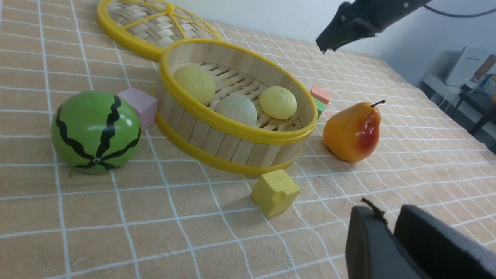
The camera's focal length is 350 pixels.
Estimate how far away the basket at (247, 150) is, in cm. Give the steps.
Physical span ≈ 19.5 cm
Opposite edges: (159, 72), (303, 144)
Span in the image = sqrt((303 - 159)^2 + (144 - 72)^2) = 161 px
Depth = focal length * physical span / span in the image = 350 * 19.5 / 161 = 42.4 cm
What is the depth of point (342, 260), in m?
0.372
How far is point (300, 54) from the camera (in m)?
0.871
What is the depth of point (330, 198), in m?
0.451
